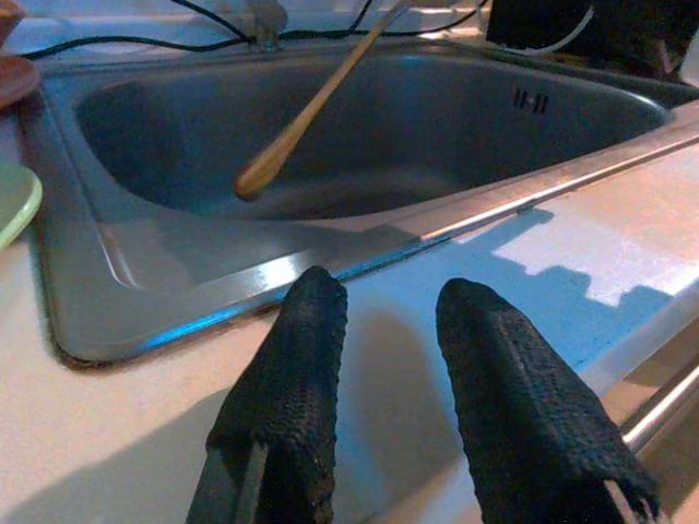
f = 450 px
Seen from the camera, which is farther off, the surface at [91, 259] or the surface at [696, 207]?
the surface at [696, 207]

Depth reading at the surface at [11, 108]? I need it in inches. No need to be exact.
12 inches

Tell me how far into the scene the surface at [20, 330] sits, measured from the camera. I need it in inches. No need to be exact.
5 inches

What's the additional depth of the surface at [473, 230] compared with the surface at [453, 282]? I need it in inches. No need to be exact.
3 inches

Taking depth into account, what's the distance between the surface at [11, 108] and the surface at [13, 489]? I need it in inches. No need to be exact.
13 inches

Estimate the distance between the camera and the surface at [13, 489]. I need it in inches. No need to be exact.
4 inches

